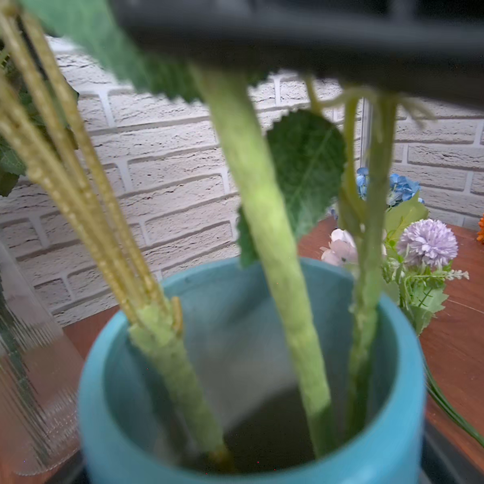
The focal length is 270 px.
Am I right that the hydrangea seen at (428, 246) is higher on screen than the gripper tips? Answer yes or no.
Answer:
Yes.
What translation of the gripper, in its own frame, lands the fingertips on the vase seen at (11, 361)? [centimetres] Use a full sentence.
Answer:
Move the gripper 20.8 centimetres left, 8.7 centimetres down and 9.6 centimetres forward.
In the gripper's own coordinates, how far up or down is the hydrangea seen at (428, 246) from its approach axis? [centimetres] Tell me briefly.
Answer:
It's 6.3 centimetres down in the gripper's frame.
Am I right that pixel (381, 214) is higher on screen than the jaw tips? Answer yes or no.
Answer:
Yes.
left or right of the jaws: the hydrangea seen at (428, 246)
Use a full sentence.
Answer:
With the gripper as reference, the hydrangea seen at (428, 246) sits to the right.
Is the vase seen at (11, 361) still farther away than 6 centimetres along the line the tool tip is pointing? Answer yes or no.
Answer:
Yes
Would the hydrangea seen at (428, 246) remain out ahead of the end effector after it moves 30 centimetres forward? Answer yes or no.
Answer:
No
